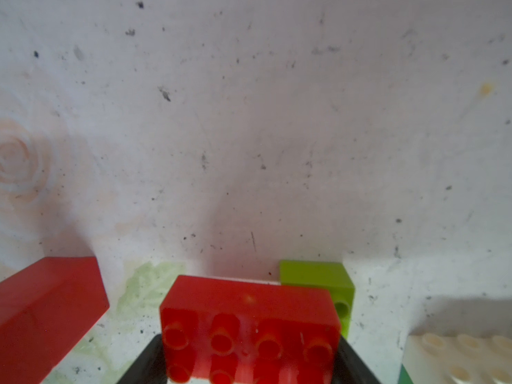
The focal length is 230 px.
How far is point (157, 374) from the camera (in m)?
0.08
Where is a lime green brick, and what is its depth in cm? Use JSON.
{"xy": [326, 275], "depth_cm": 10.8}
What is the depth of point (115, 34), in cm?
9.6
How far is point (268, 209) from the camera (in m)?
0.11
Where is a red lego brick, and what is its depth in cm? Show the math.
Location: (257, 334)
Edge pixels: (162, 329), (337, 347)
Apparent size = sqrt((337 - 162)**2 + (347 - 329)**2) = 176 px
True size ~ 6.0 cm
Distance from the camera = focal length * true size / apparent size = 230 * 6.0 / 176 = 7.8 cm
